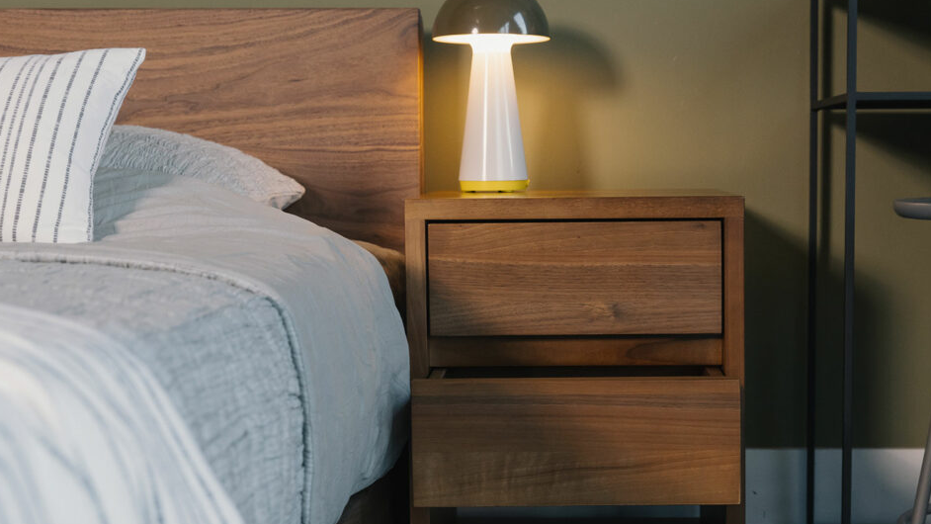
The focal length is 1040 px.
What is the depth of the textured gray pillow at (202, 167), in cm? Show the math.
Endpoints: (107, 142), (305, 189)
Physical size ≈ 30.2 cm
Size in the image = √((305 - 107)² + (189 - 142)²) = 204 px
Distance from the camera = focal length · physical size / size in the image = 1040 · 30.2 / 204 = 154.0 cm
